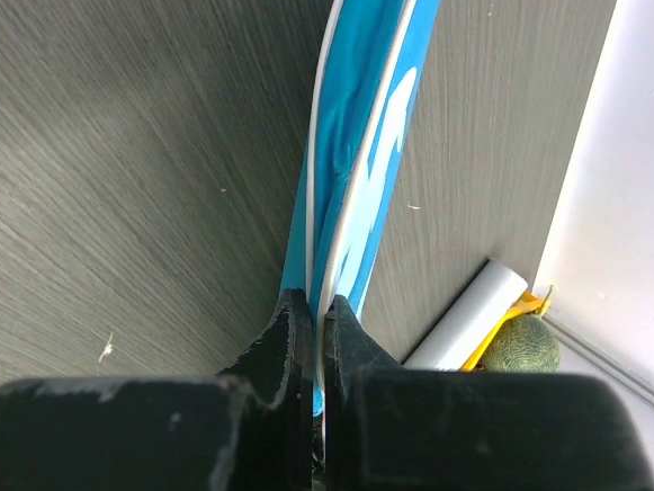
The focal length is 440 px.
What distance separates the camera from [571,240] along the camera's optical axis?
0.813 meters

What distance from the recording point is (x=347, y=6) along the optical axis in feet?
0.478

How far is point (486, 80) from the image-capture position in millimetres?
397

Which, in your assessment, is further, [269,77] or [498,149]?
[498,149]

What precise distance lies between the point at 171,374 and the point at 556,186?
2.059 feet

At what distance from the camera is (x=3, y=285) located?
215 millimetres

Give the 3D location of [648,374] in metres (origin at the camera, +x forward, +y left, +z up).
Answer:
(0.896, -0.660, -0.264)

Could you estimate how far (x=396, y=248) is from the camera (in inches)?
17.99

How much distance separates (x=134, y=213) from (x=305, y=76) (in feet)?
0.418

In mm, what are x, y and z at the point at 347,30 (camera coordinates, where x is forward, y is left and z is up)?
(144, -7, 70)

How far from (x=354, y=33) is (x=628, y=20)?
1.739 feet

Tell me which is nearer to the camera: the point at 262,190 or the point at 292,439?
the point at 292,439

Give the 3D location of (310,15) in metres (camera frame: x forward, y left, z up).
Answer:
(0.245, 0.009, 0.129)

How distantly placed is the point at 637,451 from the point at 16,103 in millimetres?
222

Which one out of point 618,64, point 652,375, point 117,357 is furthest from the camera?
point 652,375

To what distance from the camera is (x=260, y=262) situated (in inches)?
13.04

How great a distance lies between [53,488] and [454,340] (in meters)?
0.640

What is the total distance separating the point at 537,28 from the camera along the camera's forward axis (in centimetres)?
40.5

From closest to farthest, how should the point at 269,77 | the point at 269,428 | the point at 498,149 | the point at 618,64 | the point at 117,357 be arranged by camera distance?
the point at 269,428 < the point at 269,77 < the point at 117,357 < the point at 498,149 < the point at 618,64

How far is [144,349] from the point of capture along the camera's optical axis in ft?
0.989

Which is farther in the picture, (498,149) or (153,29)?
(498,149)

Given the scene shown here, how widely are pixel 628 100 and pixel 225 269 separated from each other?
0.566 metres

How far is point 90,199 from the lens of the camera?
0.221 meters
